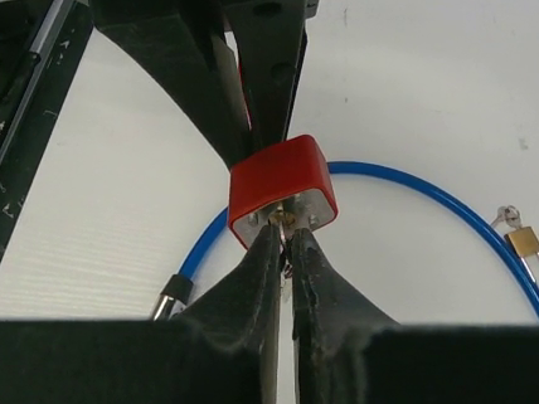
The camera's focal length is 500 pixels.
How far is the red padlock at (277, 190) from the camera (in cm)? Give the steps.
True span: about 3.3 cm
Edges: (230, 202), (329, 177)
Span in the image = sqrt((329 - 230)^2 + (202 - 177)^2) = 102 px
Distance = focal length * true span / span in the image = 500 * 3.3 / 102 = 16.2 cm
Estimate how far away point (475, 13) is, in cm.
65.6
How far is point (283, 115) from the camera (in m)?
0.171
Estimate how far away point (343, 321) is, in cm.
7.9
